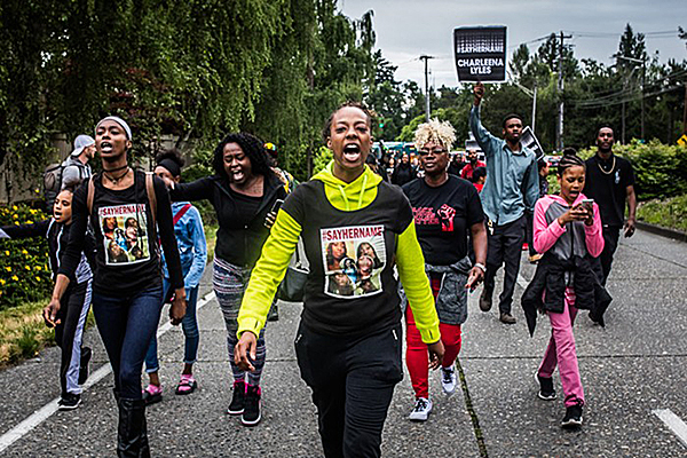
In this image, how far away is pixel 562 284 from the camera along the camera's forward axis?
5000 millimetres

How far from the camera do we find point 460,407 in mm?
5266

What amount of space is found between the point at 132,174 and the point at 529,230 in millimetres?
5613

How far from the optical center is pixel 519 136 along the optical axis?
25.7ft

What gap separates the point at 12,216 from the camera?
1003 centimetres

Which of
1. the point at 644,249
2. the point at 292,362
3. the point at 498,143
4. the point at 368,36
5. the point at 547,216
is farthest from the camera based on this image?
the point at 368,36

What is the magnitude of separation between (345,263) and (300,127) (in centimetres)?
1854

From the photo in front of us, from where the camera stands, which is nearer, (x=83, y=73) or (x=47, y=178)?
(x=47, y=178)

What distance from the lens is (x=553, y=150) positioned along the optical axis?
76.5 m

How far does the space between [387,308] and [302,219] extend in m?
0.55

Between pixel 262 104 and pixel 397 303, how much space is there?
58.1ft

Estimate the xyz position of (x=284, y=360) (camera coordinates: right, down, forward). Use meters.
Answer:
(-0.52, 1.16, 6.66)

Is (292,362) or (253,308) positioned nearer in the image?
(253,308)

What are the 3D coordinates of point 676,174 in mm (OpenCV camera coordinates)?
(9599, -1570, 21812)

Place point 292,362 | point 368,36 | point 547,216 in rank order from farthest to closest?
point 368,36
point 292,362
point 547,216

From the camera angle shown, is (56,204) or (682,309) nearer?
(56,204)

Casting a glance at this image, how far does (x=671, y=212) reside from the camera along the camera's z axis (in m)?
17.8

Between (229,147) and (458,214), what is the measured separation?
5.28 feet

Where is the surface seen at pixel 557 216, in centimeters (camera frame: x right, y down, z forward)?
(144, -8, 510)

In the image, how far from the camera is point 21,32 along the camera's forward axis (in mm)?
9102

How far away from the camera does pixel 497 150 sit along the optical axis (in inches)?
312

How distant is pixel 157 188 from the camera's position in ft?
14.3

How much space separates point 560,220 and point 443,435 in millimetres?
1561
